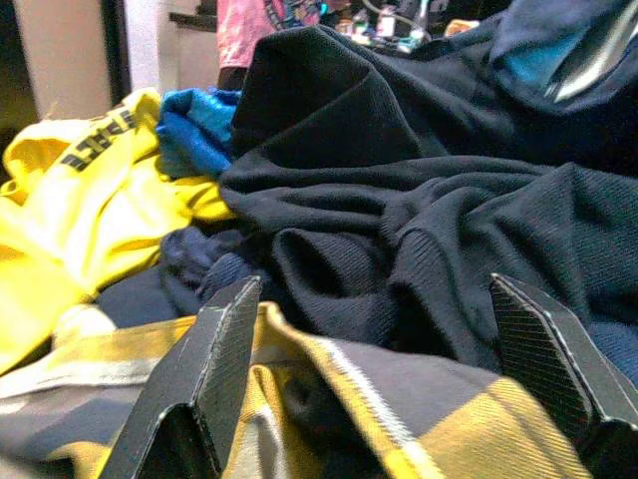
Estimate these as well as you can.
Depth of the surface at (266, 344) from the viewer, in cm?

11.9 centimeters

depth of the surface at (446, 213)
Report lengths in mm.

126 millimeters

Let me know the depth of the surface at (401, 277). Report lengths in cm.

10.8 centimeters

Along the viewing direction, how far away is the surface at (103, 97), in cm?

92.3 centimeters

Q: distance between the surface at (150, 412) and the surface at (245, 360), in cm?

2.9 centimeters

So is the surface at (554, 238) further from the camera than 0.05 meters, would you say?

Yes

